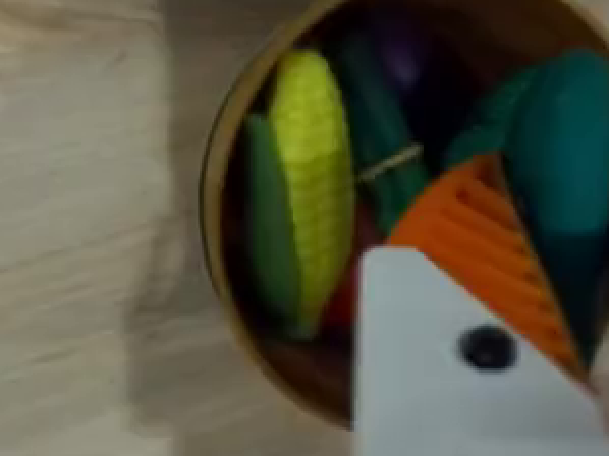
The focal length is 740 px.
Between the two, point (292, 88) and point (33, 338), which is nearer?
point (292, 88)

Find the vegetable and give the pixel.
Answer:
[569,167]

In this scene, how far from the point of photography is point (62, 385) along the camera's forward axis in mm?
287

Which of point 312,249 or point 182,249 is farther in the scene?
point 182,249

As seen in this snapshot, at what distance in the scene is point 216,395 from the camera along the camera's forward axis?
30.5 cm

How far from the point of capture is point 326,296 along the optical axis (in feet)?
0.71

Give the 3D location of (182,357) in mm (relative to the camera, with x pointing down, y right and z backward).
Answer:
(50, -47, -297)

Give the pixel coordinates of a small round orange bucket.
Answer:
(235, 180)

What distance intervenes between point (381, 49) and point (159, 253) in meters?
0.12

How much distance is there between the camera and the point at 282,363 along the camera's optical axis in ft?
0.69

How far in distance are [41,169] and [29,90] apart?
0.03m

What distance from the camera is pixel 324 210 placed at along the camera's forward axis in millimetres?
198

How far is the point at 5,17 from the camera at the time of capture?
0.829 ft

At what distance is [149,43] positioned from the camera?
0.27 metres

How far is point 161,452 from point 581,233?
0.689 ft

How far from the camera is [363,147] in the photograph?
222 millimetres

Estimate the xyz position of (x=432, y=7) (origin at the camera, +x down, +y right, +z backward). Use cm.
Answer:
(-7.3, 4.3, -24.0)

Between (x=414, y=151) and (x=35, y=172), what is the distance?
134 millimetres
